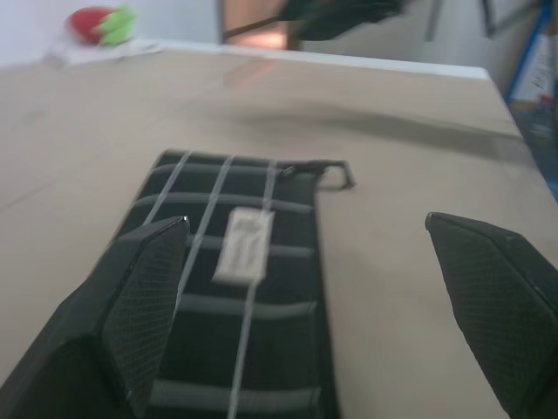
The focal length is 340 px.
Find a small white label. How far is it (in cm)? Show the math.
Location: (242, 259)
Endpoints: (224, 243), (268, 249)
Apparent size = sqrt((268 - 224)^2 + (249 - 243)^2) = 44 px
True size: about 2.7 cm
Distance = focal length * true size / apparent size = 340 * 2.7 / 44 = 20.9 cm
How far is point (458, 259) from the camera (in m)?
0.086
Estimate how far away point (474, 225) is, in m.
0.081
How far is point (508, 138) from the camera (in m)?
0.352
